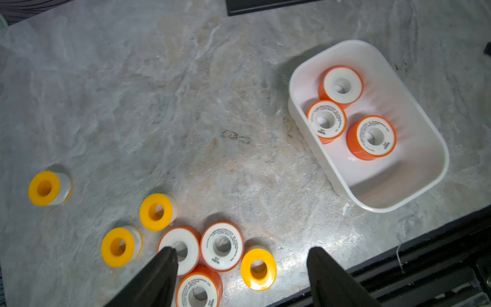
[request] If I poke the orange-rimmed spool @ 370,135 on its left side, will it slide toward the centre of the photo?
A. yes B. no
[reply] B. no
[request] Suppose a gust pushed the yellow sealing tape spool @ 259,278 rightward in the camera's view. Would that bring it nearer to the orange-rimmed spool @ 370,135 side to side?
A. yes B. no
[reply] A. yes
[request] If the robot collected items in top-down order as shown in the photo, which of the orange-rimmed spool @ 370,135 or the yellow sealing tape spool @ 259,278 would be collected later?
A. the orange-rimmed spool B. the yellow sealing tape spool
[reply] B. the yellow sealing tape spool
